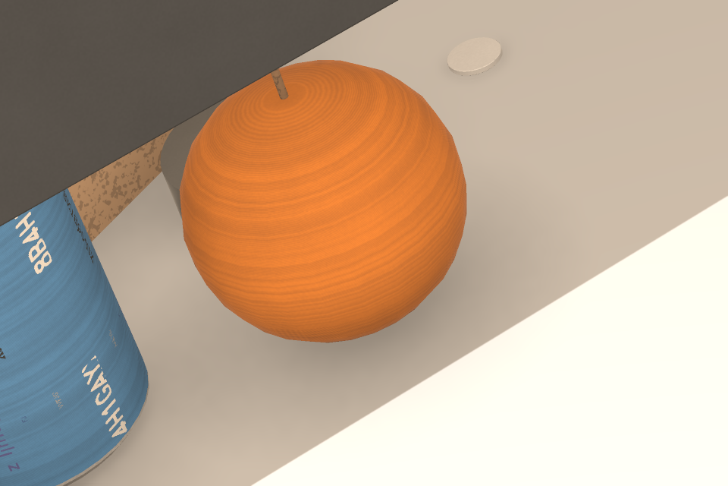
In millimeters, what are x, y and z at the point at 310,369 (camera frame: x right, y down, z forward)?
(-16, 37, 826)

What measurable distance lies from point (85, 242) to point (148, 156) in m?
0.12

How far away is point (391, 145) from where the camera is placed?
78.9cm

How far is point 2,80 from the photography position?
0.65m

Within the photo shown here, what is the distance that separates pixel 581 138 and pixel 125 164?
149 mm

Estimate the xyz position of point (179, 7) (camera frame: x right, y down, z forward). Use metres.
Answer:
(-0.043, -0.055, 0.661)

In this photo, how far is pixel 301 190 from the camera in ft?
2.56

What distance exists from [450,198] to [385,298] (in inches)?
1.34

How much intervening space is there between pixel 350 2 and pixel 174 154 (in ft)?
0.74

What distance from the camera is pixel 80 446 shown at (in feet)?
2.65

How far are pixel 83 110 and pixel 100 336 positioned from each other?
6.13 inches

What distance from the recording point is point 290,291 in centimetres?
79.1

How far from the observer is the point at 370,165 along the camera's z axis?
0.79 m

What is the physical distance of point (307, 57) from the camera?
95.6cm

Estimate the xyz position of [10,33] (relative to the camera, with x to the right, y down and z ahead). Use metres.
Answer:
(-0.080, -0.047, 0.642)

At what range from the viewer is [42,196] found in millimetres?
665

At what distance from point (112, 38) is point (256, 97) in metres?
0.15

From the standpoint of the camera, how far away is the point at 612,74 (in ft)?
2.95
